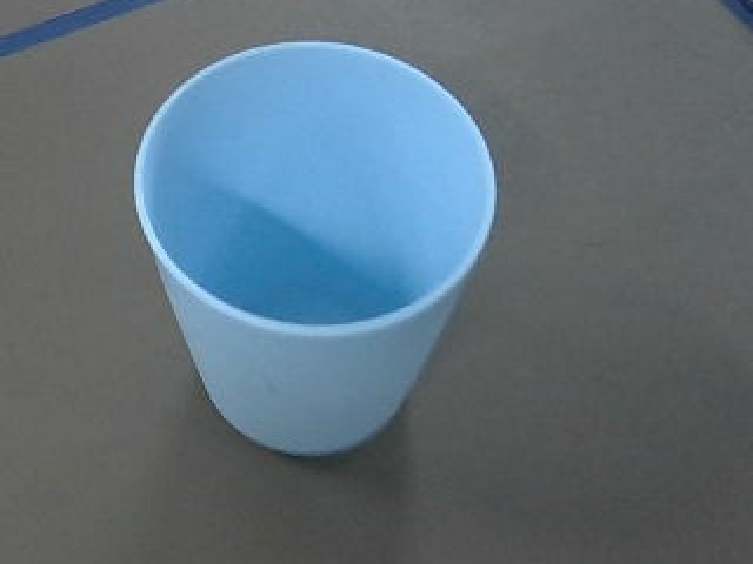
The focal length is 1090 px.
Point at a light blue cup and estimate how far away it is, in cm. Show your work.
Position in the image: (316, 189)
Edges: (212, 395), (382, 54)
Size in the image = sqrt((382 - 212)**2 + (395 - 54)**2) = 381 px
Actual size ~ 9.6 cm
Depth = focal length * actual size / size in the image = 1090 * 9.6 / 381 = 27.5 cm
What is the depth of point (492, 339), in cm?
31.4
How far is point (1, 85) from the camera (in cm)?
37.6
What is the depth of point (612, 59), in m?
0.372
